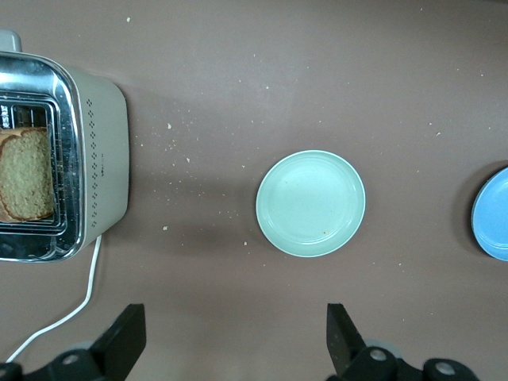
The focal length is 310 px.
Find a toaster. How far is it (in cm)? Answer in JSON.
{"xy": [80, 107], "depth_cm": 35.7}
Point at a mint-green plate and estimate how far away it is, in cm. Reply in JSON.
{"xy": [311, 194], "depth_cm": 56.3}
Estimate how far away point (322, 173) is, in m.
0.553
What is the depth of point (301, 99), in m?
0.532
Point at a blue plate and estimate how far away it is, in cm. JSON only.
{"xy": [489, 218], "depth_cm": 59.0}
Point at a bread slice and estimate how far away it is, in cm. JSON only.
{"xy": [25, 156], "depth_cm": 34.1}
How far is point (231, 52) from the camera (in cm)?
50.9
